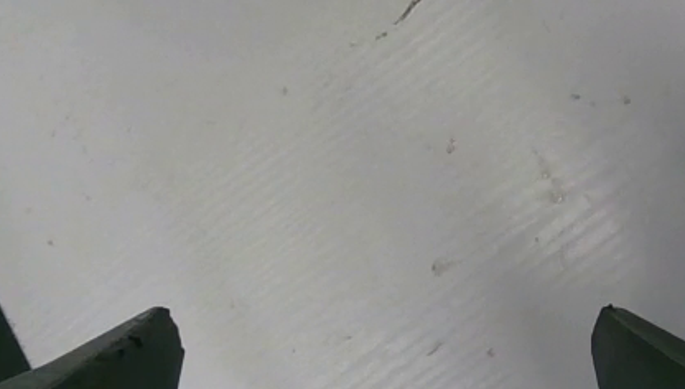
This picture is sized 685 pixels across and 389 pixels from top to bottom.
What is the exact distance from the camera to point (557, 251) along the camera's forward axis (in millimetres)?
238

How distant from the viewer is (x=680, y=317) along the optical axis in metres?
0.220

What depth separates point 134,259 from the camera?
0.308 m

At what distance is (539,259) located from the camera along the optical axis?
0.240 m

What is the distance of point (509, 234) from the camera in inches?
9.63

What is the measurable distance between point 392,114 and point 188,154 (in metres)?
0.090

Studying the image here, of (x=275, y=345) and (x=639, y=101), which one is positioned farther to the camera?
(x=275, y=345)

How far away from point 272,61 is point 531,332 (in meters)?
0.143

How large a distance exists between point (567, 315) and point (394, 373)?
0.218ft

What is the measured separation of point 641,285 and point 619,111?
58 millimetres

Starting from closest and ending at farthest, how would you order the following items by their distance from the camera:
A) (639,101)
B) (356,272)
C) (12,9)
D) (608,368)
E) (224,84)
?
(608,368) < (639,101) < (356,272) < (224,84) < (12,9)

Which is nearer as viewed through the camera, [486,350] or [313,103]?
[486,350]

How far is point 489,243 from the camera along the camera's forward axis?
0.811 ft

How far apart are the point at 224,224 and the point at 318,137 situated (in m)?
0.053

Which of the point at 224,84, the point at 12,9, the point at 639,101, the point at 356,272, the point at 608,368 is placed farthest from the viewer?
the point at 12,9

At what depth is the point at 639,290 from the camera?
0.741ft

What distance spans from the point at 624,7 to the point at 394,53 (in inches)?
3.23

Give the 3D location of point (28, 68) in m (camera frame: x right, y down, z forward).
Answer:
(-0.142, -0.057, 0.337)

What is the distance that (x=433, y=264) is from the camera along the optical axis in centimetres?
25.5

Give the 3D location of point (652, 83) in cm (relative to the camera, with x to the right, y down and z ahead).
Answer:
(10.2, -3.7, 22.9)

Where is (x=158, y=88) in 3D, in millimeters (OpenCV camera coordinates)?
(-76, -44, 308)

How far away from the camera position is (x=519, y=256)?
0.796ft

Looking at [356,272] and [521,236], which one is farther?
[356,272]
